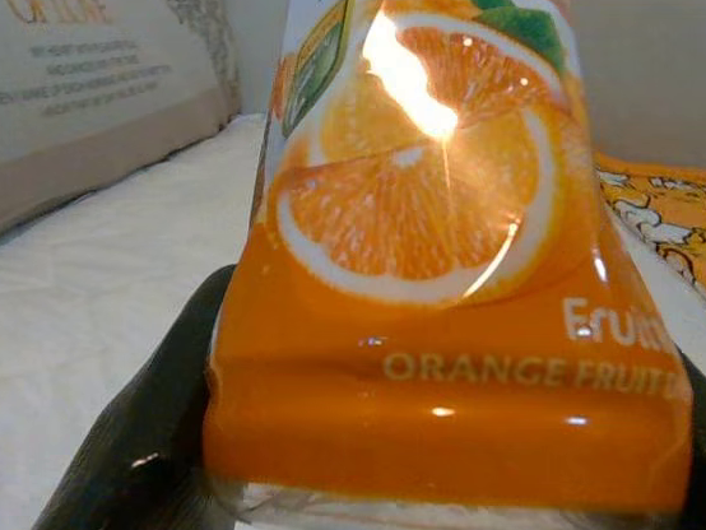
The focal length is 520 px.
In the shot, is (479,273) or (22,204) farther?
(22,204)

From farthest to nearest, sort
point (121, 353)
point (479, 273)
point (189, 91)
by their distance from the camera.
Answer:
point (189, 91) → point (121, 353) → point (479, 273)

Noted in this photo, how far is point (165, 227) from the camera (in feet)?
2.035

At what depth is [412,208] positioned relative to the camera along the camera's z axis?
0.202 ft

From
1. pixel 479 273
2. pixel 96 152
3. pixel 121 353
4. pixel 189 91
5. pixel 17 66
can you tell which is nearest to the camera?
pixel 479 273

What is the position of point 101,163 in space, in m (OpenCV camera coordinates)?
(-0.331, -0.133, 0.677)

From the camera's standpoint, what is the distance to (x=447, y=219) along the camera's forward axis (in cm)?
6.1

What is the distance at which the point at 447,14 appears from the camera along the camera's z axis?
2.64 inches

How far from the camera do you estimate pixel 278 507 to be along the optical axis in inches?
2.57

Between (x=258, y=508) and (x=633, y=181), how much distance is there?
1.092 meters

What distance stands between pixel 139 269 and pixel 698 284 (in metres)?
0.637

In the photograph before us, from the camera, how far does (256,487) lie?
63mm

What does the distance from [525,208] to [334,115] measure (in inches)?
1.04

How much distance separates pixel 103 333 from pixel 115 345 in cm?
2.1

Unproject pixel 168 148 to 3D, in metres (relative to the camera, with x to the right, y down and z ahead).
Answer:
(-0.304, -0.192, 0.851)

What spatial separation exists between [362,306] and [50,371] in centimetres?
39.0

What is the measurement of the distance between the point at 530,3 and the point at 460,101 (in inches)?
0.75

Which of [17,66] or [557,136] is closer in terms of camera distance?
[557,136]

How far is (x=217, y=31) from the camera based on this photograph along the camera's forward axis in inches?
40.80

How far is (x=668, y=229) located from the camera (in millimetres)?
778

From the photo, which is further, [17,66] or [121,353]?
[17,66]

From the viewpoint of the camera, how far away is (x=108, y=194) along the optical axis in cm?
69.7

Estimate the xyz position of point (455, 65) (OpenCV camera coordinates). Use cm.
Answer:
(1.3, -2.5, 6.5)
